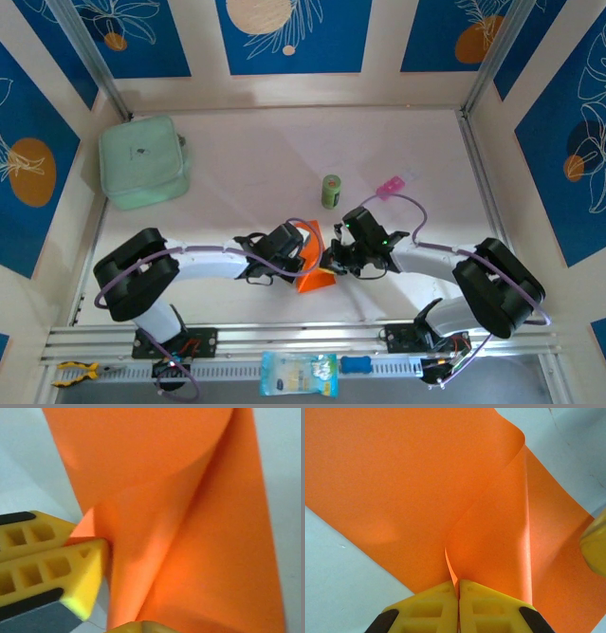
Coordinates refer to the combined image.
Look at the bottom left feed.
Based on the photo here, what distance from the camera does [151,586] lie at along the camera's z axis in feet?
0.408

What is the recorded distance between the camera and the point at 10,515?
0.128 meters

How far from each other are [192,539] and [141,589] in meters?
0.036

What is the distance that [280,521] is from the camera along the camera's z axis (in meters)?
0.076

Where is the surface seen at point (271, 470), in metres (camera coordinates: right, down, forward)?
(0.032, -0.013, 0.073)

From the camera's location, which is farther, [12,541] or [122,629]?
[12,541]

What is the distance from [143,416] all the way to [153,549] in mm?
48

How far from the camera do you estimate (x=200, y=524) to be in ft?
0.311

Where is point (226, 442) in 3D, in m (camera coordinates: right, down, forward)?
(0.022, -0.022, 0.079)

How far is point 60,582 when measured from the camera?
4.33 inches

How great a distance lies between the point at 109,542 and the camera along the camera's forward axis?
0.134 m

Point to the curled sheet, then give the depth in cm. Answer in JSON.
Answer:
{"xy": [195, 511], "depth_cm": 9.4}

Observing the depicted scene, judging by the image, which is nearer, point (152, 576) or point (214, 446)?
point (214, 446)

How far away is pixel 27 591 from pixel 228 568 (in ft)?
0.254

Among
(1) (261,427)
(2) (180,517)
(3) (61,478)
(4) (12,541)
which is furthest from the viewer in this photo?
(3) (61,478)

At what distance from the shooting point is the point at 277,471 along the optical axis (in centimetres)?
7.2

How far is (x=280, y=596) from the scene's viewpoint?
83 millimetres
